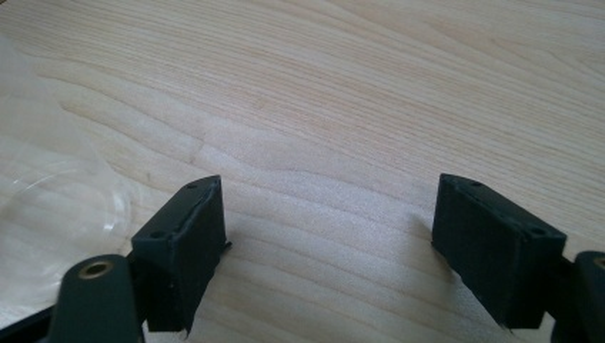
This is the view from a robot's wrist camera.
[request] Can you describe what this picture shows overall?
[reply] Two dark gripper fingers reach in from the lower left and lower right, with an empty gap between them. Below them is a pale surface with a wood-grain pattern. Part of something clear and shiny, which looks like plastic, is at the left edge.
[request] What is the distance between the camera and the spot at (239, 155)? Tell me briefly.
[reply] Depth: 121 mm.
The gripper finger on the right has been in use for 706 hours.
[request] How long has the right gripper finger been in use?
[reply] 706 hours
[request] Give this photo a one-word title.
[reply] Woodgrain
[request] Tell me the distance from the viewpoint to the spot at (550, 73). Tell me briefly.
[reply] 143 mm, roughly.
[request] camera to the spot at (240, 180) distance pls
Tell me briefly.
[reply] Roughly 115 mm.
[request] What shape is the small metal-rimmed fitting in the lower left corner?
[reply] Round, like a ring
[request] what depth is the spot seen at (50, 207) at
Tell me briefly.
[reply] Roughly 109 mm.
